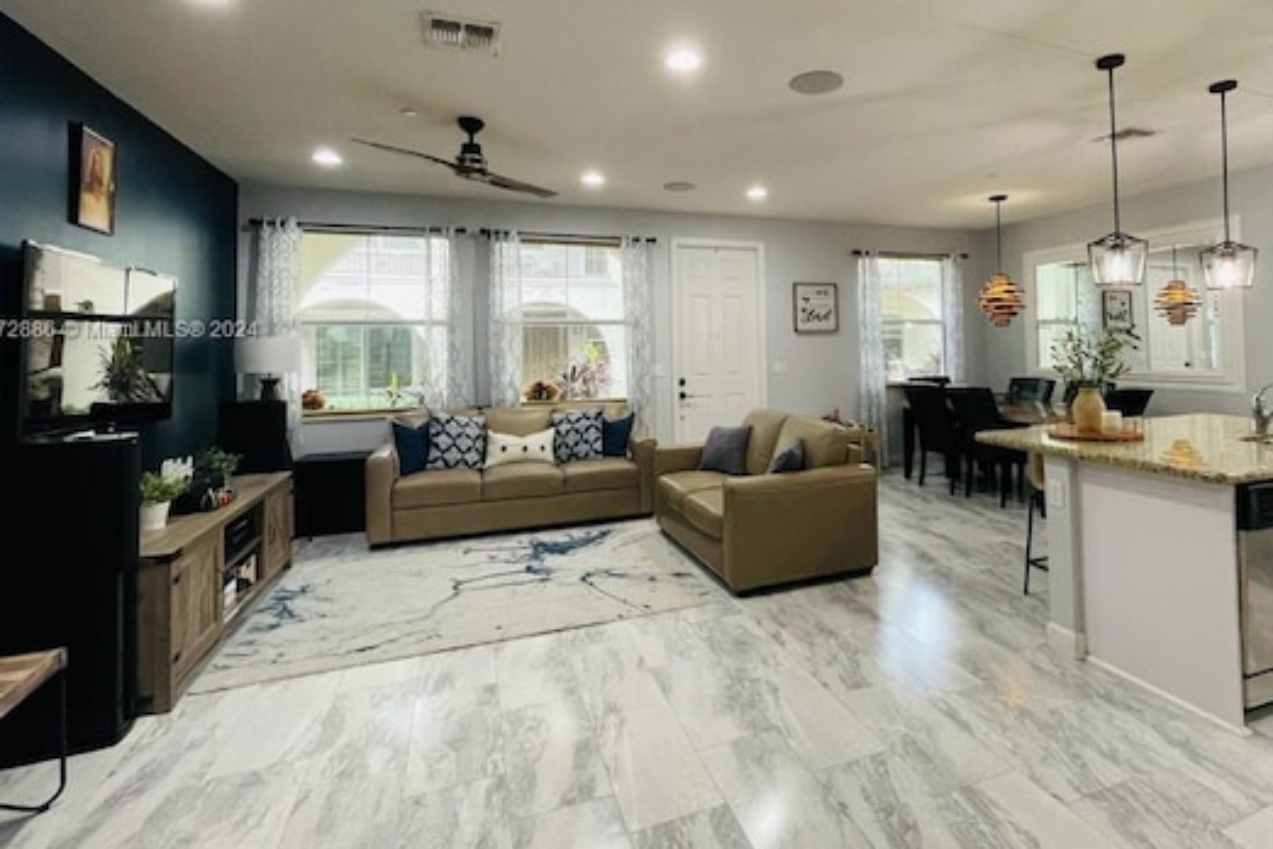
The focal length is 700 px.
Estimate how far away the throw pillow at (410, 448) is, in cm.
502.0
